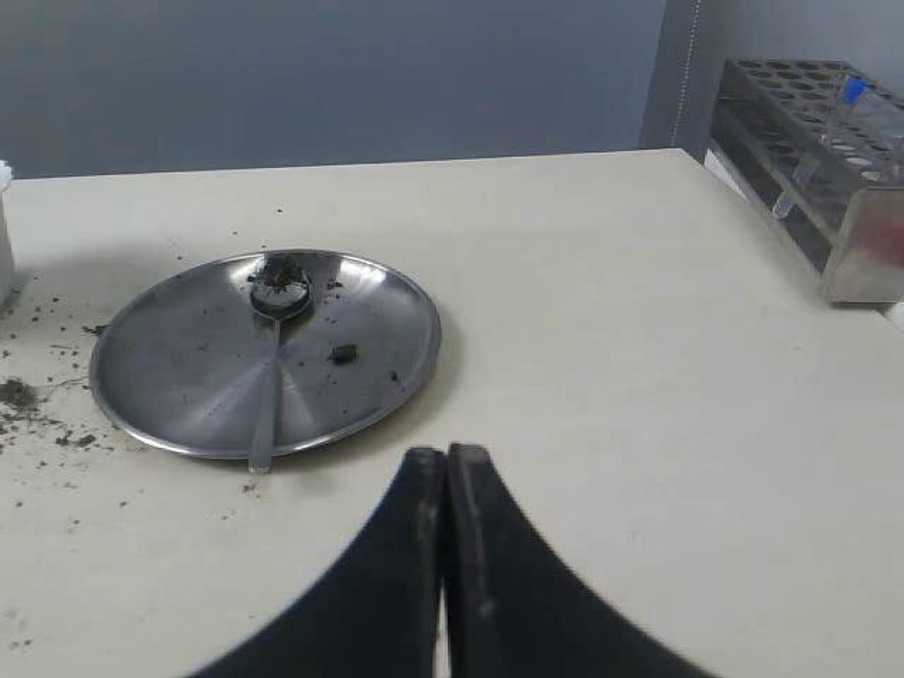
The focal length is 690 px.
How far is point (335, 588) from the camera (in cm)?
7.4
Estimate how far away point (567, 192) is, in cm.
63.6
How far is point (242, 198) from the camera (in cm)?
62.2
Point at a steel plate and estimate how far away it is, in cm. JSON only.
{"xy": [154, 369], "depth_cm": 41.2}
